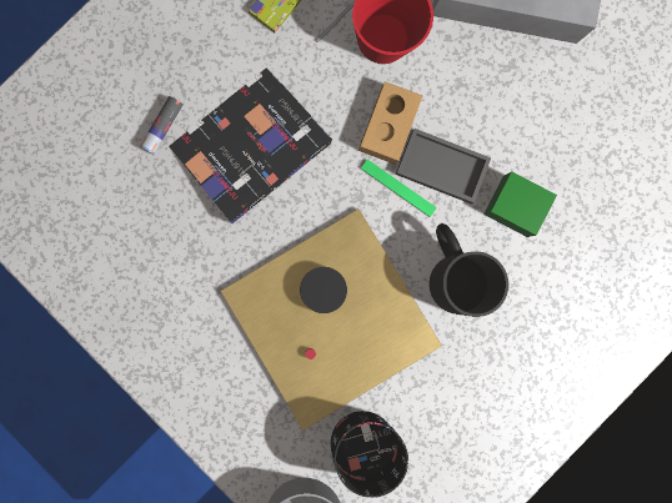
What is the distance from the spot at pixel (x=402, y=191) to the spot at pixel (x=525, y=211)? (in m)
0.132
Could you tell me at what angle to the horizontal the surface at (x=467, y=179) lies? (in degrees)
1
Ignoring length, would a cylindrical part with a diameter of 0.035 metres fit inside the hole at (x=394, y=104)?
No
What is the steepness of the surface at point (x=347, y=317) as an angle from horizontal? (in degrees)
0
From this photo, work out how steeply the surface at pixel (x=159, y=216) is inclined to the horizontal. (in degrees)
0
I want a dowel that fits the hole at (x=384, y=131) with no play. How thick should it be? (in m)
0.020
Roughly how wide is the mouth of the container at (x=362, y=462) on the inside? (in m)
0.070
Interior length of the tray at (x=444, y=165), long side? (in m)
0.081
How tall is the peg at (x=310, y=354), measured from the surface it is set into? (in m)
0.011
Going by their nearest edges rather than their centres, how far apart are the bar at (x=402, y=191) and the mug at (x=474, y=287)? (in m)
0.026
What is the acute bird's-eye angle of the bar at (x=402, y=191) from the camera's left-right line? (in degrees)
35
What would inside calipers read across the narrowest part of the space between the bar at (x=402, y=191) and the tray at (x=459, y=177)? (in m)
0.004
